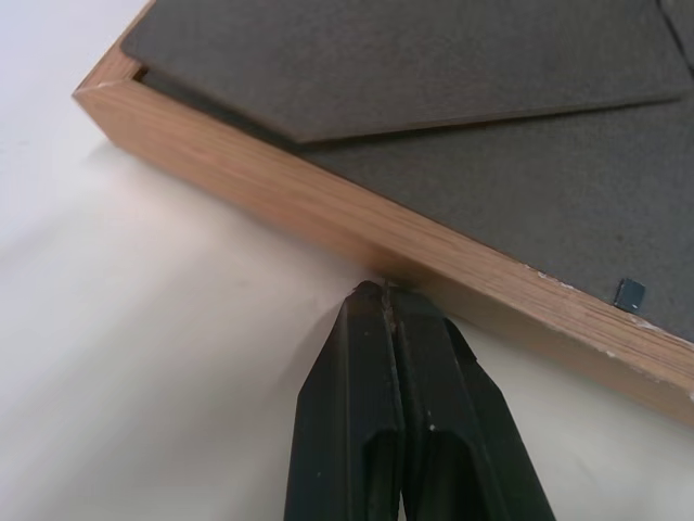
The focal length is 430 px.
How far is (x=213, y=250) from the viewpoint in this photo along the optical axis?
102 millimetres

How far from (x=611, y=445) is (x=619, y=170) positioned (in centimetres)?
6.2

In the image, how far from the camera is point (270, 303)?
99 millimetres

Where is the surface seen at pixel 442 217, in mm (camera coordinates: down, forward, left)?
(-9, 83, -19)

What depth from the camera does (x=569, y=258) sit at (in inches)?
3.31

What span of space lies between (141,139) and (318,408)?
0.068m

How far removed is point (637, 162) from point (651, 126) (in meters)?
0.013

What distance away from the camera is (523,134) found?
9.4 cm

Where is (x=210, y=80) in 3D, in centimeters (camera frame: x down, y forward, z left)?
(-3.5, 8.3, 2.7)

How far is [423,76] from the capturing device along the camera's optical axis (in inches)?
3.57

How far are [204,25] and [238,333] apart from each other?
66 mm

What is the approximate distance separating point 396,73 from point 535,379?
0.072m

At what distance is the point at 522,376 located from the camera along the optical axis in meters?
0.092

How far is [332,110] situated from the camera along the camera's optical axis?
0.084m

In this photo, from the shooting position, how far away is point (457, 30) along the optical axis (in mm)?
98

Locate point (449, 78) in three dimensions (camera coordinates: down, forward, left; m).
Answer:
(-0.040, 0.092, -0.022)

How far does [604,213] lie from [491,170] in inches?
1.03

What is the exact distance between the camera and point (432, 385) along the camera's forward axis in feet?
0.206
